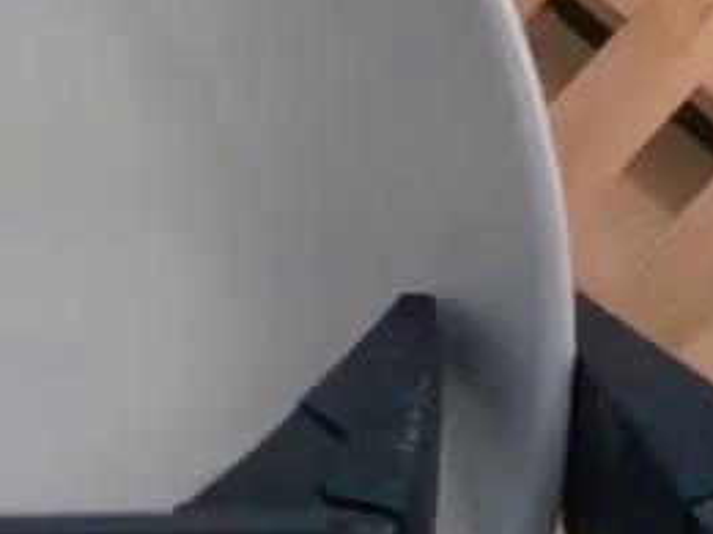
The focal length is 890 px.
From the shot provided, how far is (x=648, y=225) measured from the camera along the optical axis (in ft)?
0.458

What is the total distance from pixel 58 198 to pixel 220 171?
29mm

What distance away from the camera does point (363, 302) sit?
120 millimetres

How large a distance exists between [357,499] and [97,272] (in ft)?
0.303

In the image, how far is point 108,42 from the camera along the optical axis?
134 millimetres

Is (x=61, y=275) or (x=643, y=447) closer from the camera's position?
(x=643, y=447)

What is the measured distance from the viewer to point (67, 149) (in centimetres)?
14.0

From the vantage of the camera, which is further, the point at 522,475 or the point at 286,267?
the point at 286,267

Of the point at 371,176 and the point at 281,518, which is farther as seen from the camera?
the point at 371,176

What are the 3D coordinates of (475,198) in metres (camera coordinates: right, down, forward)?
(0.013, -0.008, 0.099)

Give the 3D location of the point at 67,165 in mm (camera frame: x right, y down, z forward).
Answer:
(-45, -16, 141)

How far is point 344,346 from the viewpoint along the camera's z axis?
12.4 centimetres

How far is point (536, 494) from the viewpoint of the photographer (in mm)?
94

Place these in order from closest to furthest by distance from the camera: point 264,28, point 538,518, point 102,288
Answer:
point 538,518 < point 264,28 < point 102,288

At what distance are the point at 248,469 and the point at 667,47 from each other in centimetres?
10.1

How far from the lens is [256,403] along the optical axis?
13.4 centimetres

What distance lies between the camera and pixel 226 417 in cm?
13.6

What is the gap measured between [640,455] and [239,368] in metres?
0.075

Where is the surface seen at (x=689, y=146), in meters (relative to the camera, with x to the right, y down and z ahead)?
(0.053, -0.019, 0.137)

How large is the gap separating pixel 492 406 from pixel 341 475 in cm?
3.9

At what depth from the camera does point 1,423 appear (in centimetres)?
14.8

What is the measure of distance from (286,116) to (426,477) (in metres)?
0.067

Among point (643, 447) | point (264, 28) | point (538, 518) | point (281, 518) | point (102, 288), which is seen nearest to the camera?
point (281, 518)
